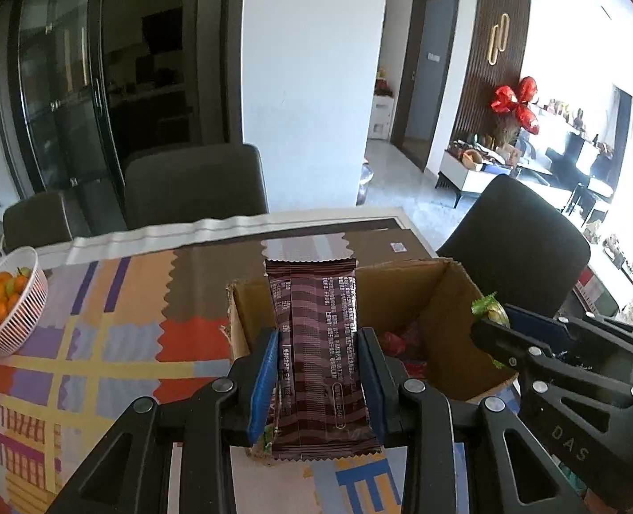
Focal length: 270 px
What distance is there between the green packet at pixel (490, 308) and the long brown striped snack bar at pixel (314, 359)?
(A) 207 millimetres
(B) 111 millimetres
(B) 111 millimetres
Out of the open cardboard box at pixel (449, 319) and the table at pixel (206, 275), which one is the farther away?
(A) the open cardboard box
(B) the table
(B) the table
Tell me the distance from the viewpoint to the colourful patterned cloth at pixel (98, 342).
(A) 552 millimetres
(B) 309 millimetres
(B) 309 millimetres
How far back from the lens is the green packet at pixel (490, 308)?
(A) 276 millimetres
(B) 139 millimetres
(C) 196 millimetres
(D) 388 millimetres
(B) 139 millimetres
